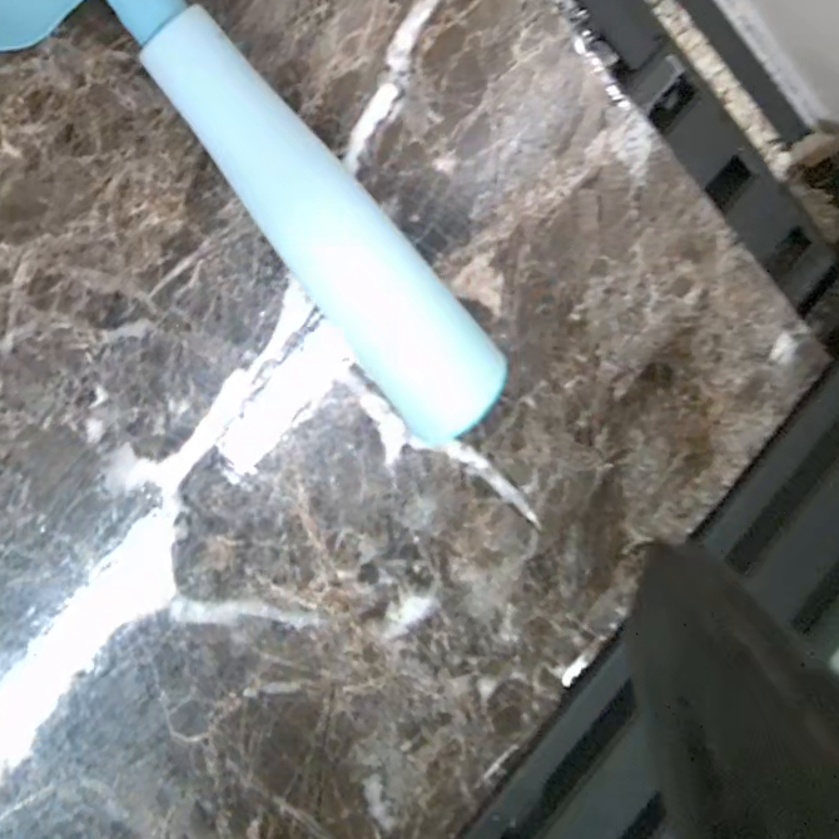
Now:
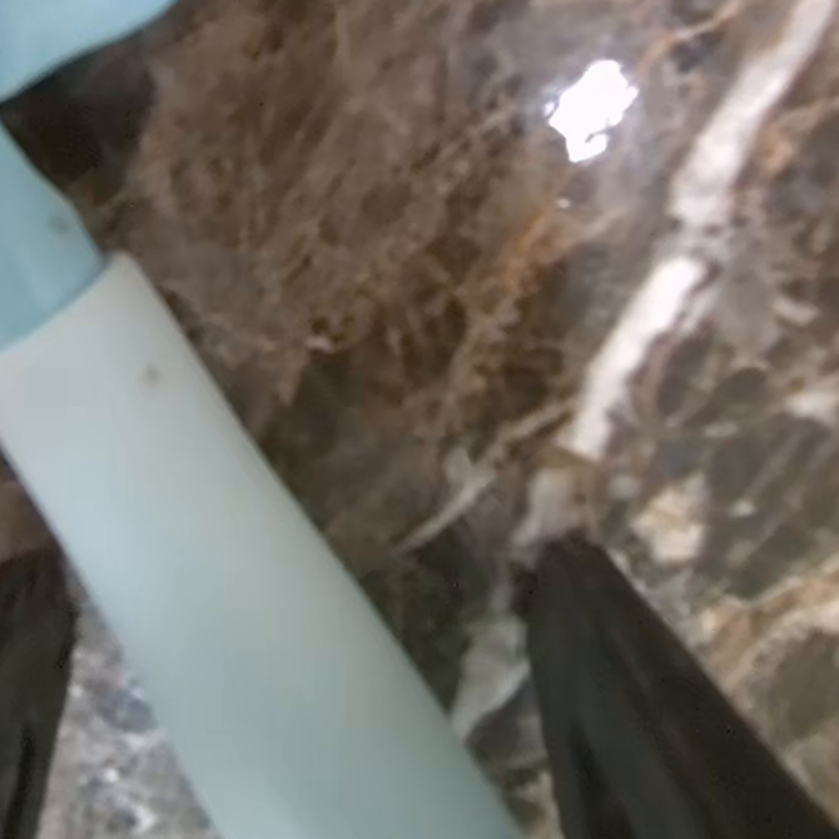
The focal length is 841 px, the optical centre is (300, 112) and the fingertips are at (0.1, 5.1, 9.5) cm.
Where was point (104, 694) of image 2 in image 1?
[95, 301]
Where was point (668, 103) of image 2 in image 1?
[385, 14]
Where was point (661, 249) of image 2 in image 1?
[382, 79]
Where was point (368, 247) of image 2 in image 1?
[263, 58]
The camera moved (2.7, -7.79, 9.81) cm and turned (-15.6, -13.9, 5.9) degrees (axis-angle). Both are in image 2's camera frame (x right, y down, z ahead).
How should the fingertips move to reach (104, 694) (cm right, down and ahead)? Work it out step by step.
Match in image 1: (95, 301)
Lens distortion: small
With the camera's turn undone = (95, 301) rotated by (15.6, 13.9, -5.9) degrees = (314, 75)
Disparity in y = 75 - 694 = -619 px
Pixels from centre = 75 - 112 = -37 px
Depth = (focal length * move down - pixels from centre * move ahead) / disparity = (841 * (-7.79) - (-37) * 9.81) / (-619) = (-6551.39 - (-362.97)) / (-619) = -6188.42 / (-619) = 10.0 cm
Right of the camera: about -2.3 cm
Down from the camera: about 6.5 cm
From the fingertips = (right, down, depth) - fingertips = (-2.3, 6.5, 10.0) - (0.1, 5.1, 9.5) = (-2.4, 1.4, 0.5) cm
Between the fingers? maybe
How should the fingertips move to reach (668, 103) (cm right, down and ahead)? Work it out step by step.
Match in image 1: (385, 14)
Lens distortion: small
With the camera's turn undone = (385, 14) rotated by (15.6, 13.9, -5.9) degrees = (592, -267)
Disparity in y = -267 - 103 = -370 px
Pixels from centre = -267 - 112 = -379 px
Depth = (focal length * move down - pixels from centre * move ahead) / disparity = (841 * (-7.79) - (-379) * 9.81) / (-370) = (-6551.39 - (-3717.99)) / (-370) = -2833.4 / (-370) = 7.7 cm
Right of the camera = (x - centre x) * depth / focal length = (668 - 300) * 7.7 / 841 = 3.4 cm
Down from the camera = (y - centre y) * depth / focal length = (103 - 112) * 7.7 / 841 = -0.1 cm
From the fingertips = (right, down, depth) - fingertips = (3.4, -0.1, 7.7) - (0.1, 5.1, 9.5) = (3.3, -5.2, -1.8) cm
Between the fingers? no
